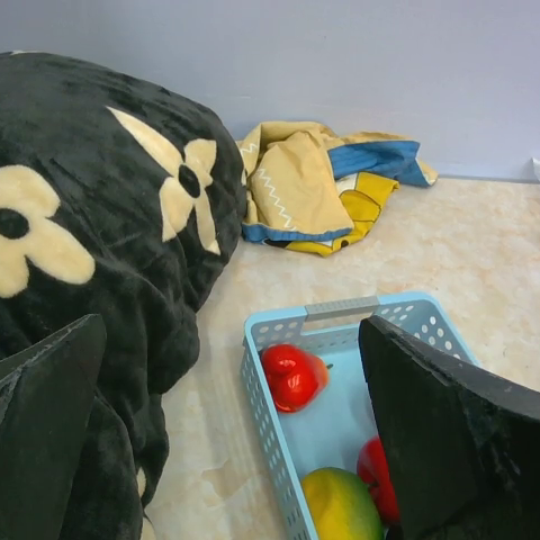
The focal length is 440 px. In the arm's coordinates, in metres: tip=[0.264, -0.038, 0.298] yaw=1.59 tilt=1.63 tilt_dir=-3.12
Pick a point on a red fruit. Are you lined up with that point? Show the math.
Red fruit: pixel (297, 374)
Spot straight below the gripper: (182, 531)
Offset right in the image ≈ 0.092 m
Offset up in the image ≈ 0.119 m
Image right, in the arm's axes = (cos(yaw), sin(yaw)) = (cos(1.59), sin(1.59)) = (-0.019, 1.000)
Image up, in the arm's axes = (-sin(yaw), cos(yaw)) = (-1.000, -0.019)
Move = offset right × image right + offset up × image up = 0.092 × (-0.019, 1.000) + 0.119 × (-1.000, -0.019) = (-0.121, 0.090) m
New position = tip + move = (0.264, -0.038) + (-0.121, 0.090) = (0.143, 0.052) m
Length of the move = √((-0.121)² + 0.090²) = 0.151 m
Lined up (within 0.02 m)? 0.151 ≥ 0.02, so no
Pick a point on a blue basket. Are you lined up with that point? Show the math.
Blue basket: pixel (325, 435)
Spot straight below the gripper: (182, 531)
Offset right in the image ≈ 0.131 m
Offset up in the image ≈ 0.087 m
Image right, in the arm's axes = (cos(yaw), sin(yaw)) = (cos(1.59), sin(1.59)) = (-0.019, 1.000)
Image up, in the arm's axes = (-sin(yaw), cos(yaw)) = (-1.000, -0.019)
Move = offset right × image right + offset up × image up = 0.131 × (-0.019, 1.000) + 0.087 × (-1.000, -0.019) = (-0.089, 0.129) m
New position = tip + move = (0.264, -0.038) + (-0.089, 0.129) = (0.175, 0.091) m
Length of the move = √((-0.089)² + 0.129²) = 0.157 m
Lined up (within 0.02 m)? 0.157 ≥ 0.02, so no
